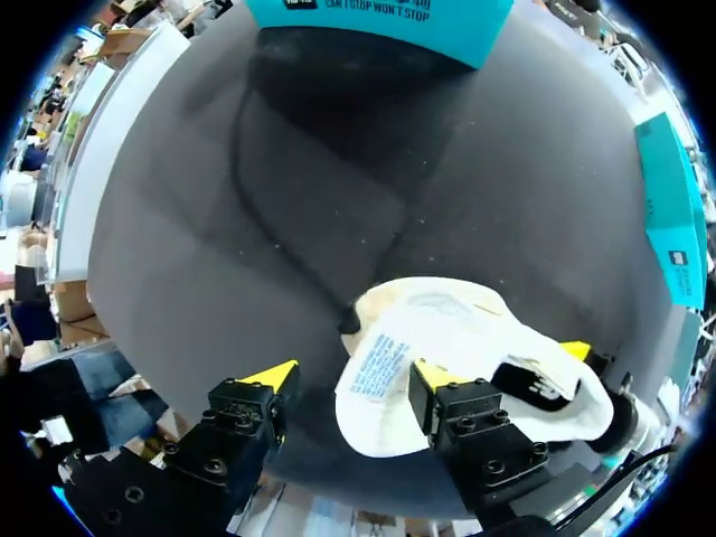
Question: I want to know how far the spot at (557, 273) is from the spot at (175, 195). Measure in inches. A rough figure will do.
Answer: ~19 inches

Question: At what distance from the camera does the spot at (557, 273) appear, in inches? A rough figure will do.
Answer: ~8 inches

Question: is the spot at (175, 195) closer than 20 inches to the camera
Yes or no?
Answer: yes

